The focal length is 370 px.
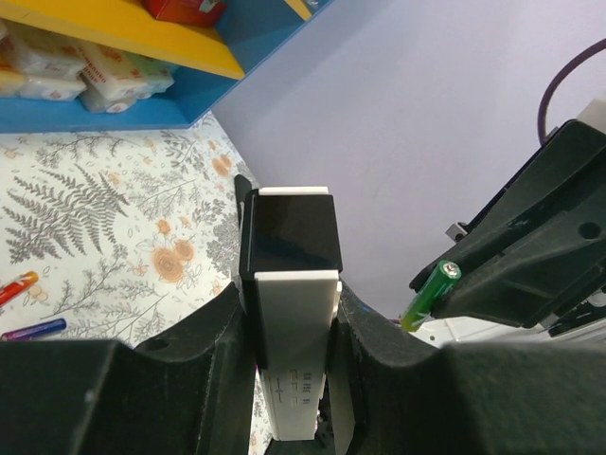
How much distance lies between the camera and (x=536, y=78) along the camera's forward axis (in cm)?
63.8

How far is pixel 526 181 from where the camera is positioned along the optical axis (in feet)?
0.618

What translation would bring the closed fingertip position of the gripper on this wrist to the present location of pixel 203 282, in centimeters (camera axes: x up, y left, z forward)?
(-4.7, 11.7, 32.5)

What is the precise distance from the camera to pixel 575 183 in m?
0.183

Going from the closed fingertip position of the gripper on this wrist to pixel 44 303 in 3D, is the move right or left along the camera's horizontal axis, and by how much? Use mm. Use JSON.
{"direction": "left", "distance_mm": 204}

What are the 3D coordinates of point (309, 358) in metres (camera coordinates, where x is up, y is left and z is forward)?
(-0.037, -0.004, 0.107)

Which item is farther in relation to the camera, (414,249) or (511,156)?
(414,249)

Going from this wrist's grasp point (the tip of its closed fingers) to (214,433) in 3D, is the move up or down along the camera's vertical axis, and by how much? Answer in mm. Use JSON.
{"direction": "down", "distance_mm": 19}

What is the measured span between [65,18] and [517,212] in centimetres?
33.3

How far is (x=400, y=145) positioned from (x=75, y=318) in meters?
0.623

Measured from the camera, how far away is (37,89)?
1.221ft

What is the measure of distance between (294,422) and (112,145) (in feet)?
1.413

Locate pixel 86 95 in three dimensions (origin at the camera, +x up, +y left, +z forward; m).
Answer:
(0.160, 0.247, 0.434)

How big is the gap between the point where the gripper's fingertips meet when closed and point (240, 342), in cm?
6.3

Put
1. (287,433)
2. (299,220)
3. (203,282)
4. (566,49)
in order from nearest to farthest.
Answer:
(299,220)
(287,433)
(203,282)
(566,49)

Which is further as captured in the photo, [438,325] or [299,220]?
[438,325]

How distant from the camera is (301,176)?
2.638 feet

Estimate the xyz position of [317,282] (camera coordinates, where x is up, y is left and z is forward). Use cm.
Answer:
(-1.1, -0.5, 7.9)

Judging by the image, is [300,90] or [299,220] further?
[300,90]

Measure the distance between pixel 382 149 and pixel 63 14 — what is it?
0.582 metres

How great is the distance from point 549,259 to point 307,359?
14.6 cm

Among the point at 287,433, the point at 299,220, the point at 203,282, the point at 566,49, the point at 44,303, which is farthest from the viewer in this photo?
the point at 566,49

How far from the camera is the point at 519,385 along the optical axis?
32 millimetres

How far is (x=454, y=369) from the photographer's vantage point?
33 mm

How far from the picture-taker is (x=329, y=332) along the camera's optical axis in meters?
0.098

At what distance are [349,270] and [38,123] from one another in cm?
62.8

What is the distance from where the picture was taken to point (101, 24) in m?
0.315
